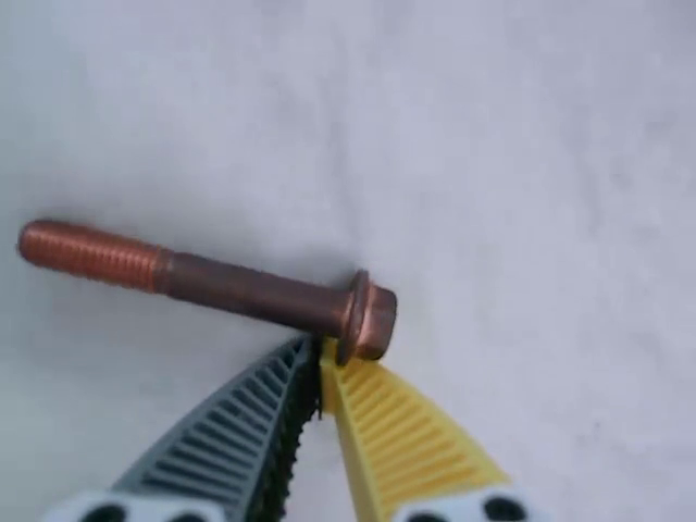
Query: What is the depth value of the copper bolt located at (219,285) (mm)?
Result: ~109 mm
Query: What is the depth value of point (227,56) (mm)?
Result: ~95 mm
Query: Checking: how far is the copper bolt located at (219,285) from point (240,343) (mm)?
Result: ~20 mm
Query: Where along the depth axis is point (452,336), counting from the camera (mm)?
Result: ~122 mm
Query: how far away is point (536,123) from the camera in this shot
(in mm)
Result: ~101 mm
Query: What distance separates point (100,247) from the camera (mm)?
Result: ~106 mm
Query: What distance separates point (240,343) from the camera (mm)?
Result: ~122 mm
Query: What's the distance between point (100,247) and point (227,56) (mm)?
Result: ~49 mm
